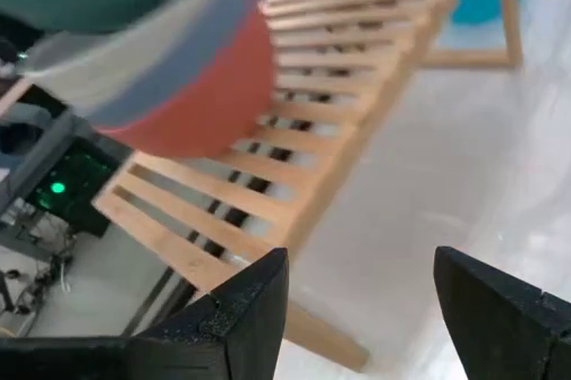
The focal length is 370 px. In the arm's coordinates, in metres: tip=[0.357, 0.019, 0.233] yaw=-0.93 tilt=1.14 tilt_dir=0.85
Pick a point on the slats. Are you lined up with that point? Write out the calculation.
Slats: at (301, 141)
Spot straight below the gripper: below the image
Gap right in the image ≈ -0.055 m
Gap up in the image ≈ 0.146 m
Image right, in the arm's axes = (cos(yaw), sin(yaw)) = (cos(-0.93), sin(-0.93)) = (0.598, -0.802)
Image up, in the arm's axes = (-sin(yaw), cos(yaw)) = (0.802, 0.598)
Move = gap right * image right + gap up * image up = -0.055 * (0.598, -0.802) + 0.146 * (0.802, 0.598) = (0.084, 0.131) m
Goal = tip + move = (0.357, 0.019) + (0.084, 0.131) = (0.441, 0.150) m
Distance to move = sqrt(0.084^2 + 0.131^2) = 0.156 m
Lined up (within 0.02 m)? 0.156 >= 0.02, so no
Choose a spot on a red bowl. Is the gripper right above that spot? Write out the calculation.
Red bowl: at (205, 95)
Spot straight below the gripper: below the image
Gap right in the image ≈ -0.091 m
Gap up in the image ≈ 0.143 m
Image right, in the arm's axes = (cos(yaw), sin(yaw)) = (cos(-0.93), sin(-0.93)) = (0.598, -0.802)
Image up, in the arm's axes = (-sin(yaw), cos(yaw)) = (0.802, 0.598)
Move = gap right * image right + gap up * image up = -0.091 * (0.598, -0.802) + 0.143 * (0.802, 0.598) = (0.060, 0.158) m
Goal = tip + move = (0.357, 0.019) + (0.060, 0.158) = (0.417, 0.177) m
Distance to move = sqrt(0.060^2 + 0.158^2) = 0.169 m
Lined up (within 0.02 m)? 0.169 >= 0.02, so no
